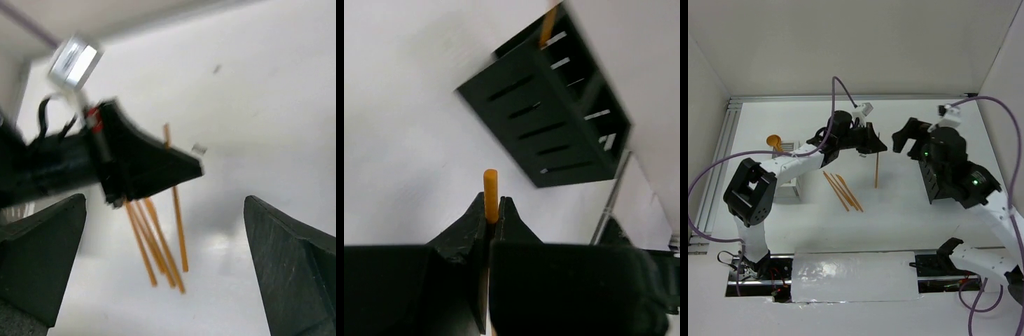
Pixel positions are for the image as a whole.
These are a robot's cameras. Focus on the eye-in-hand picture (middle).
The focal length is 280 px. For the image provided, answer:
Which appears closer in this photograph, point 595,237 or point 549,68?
point 549,68

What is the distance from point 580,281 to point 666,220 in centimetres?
83.1

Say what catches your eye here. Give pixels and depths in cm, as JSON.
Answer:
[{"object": "black caddy", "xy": [551, 120], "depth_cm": 30.8}, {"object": "orange utensil", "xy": [547, 24], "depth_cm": 26.2}]

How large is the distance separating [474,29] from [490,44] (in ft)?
0.100

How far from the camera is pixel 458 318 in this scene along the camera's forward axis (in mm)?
64

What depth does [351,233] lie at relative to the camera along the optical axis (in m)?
0.246

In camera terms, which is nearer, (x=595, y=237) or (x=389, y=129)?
(x=389, y=129)

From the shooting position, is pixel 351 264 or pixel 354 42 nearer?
pixel 351 264

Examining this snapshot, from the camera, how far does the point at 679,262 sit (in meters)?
0.393

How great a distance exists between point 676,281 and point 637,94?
0.365 meters

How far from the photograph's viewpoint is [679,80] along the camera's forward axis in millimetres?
517

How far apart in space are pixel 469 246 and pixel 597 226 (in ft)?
1.598

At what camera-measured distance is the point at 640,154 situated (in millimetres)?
659

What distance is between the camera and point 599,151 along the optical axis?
0.312 m

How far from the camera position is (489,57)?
0.400 m

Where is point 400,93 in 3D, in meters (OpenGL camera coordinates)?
(-0.123, 0.082, -0.299)

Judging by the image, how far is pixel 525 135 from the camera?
34.8 cm

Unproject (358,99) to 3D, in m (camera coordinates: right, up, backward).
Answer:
(-0.152, 0.068, -0.268)
